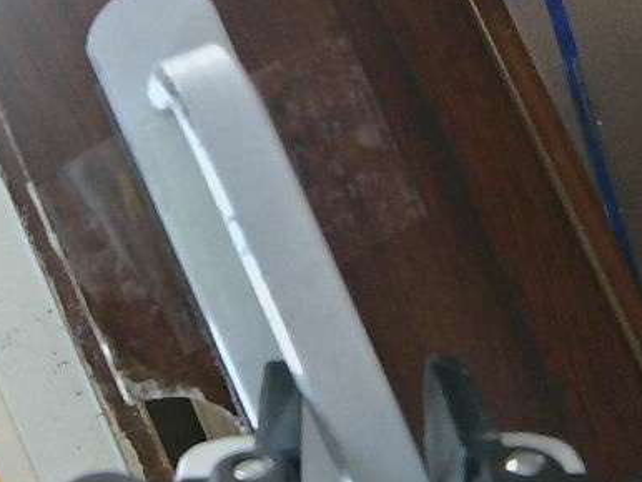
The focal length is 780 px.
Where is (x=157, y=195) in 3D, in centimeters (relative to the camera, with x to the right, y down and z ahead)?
(-3.4, -0.9, 15.9)

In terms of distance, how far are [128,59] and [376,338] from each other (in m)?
0.15

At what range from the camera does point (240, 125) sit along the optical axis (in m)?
0.14

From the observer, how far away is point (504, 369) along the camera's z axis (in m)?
0.30

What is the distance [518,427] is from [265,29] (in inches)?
7.30

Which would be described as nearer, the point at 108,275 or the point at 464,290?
the point at 108,275

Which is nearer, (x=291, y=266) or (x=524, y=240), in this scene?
(x=291, y=266)

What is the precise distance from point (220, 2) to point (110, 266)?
0.07 meters

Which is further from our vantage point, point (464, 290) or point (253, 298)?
point (464, 290)

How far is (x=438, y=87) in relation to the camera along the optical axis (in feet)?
0.99

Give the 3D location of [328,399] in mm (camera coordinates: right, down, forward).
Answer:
(1, 27, 136)

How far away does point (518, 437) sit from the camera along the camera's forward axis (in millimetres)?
124

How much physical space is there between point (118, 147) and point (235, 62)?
0.04 m

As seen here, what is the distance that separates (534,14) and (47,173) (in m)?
0.21

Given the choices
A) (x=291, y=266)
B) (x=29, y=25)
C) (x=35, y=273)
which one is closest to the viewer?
(x=291, y=266)

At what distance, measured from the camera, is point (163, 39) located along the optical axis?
0.532 feet

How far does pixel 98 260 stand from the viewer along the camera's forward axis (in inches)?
6.75

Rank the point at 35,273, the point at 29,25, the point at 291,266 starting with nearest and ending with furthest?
the point at 291,266
the point at 29,25
the point at 35,273

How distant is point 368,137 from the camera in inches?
7.10

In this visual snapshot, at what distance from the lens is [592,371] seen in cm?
30.4

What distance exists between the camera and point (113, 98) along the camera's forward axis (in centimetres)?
16.1

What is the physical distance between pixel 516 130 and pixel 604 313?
0.08m

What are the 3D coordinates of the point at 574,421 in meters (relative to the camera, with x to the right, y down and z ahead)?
(0.096, 0.068, 0.300)
